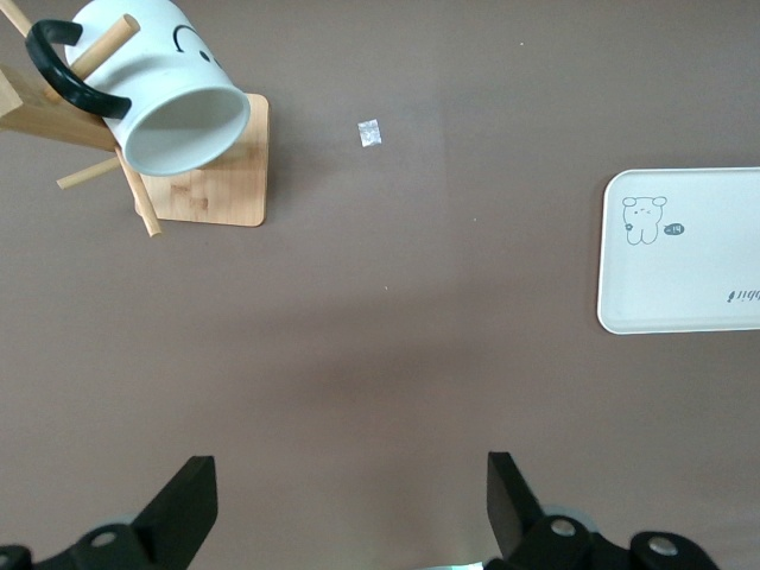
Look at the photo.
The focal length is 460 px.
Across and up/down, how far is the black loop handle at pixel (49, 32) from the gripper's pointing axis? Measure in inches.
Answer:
Shift 6.8 in to the left and 7.7 in up.
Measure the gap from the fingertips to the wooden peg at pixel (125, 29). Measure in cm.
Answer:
It measures 24.5 cm.
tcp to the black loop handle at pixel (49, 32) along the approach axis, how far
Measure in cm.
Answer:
It's 10.4 cm.
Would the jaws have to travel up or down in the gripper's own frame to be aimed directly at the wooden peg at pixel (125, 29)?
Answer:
To aim directly at the wooden peg at pixel (125, 29), the end effector must shift, in its own frame, up.
